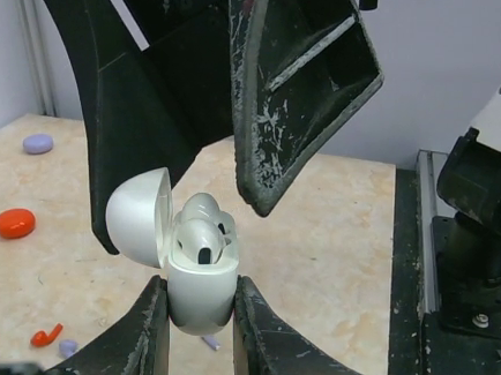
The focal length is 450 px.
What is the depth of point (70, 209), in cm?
61.1
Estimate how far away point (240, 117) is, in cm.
11.5
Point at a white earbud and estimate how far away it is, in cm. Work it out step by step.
Pixel: (201, 241)
Edge pixels: (182, 223), (218, 259)
Size in pixels = sqrt((218 - 182)^2 + (259 - 223)^2) = 51 px
Actual size: about 1.4 cm
Distance from the camera = focal length * actual size / size in pixels = 450 * 1.4 / 51 = 12.4 cm
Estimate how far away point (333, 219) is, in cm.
58.2
